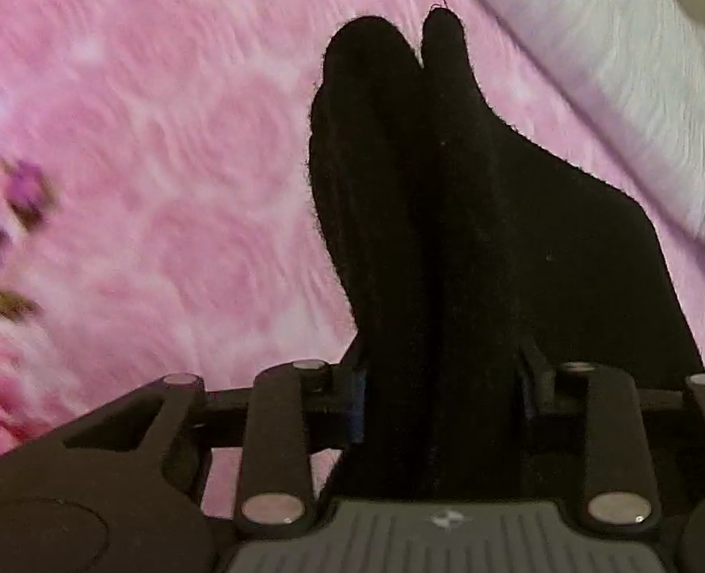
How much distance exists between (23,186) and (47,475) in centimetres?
35.1

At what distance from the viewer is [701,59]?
110.7cm

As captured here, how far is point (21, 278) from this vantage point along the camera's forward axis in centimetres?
34.3

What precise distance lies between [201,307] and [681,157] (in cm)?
83.0

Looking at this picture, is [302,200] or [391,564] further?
[302,200]

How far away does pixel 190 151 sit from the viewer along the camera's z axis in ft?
1.48

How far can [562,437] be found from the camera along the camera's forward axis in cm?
9.4

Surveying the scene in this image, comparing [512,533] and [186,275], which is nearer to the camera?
[512,533]

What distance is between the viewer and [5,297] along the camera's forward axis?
332 millimetres

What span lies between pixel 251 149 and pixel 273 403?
424mm

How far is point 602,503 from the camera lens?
0.06 m

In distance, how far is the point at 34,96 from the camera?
372mm

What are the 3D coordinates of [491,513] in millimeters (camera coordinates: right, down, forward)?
(15, 27, 65)

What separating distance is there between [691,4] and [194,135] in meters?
2.24

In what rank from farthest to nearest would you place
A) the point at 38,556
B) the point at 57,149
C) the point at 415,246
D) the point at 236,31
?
1. the point at 236,31
2. the point at 57,149
3. the point at 415,246
4. the point at 38,556

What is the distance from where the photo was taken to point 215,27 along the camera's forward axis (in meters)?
0.49

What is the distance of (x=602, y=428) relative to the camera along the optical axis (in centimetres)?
8.0

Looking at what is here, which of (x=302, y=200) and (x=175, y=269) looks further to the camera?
(x=302, y=200)

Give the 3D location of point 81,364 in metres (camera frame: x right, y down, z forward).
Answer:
(-0.177, 0.055, 0.358)

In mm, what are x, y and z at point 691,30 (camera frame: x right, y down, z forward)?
(776, -581, 1122)

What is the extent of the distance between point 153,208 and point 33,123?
110mm

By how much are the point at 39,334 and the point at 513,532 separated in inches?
14.00

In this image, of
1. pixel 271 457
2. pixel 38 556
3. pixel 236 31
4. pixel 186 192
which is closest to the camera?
pixel 38 556
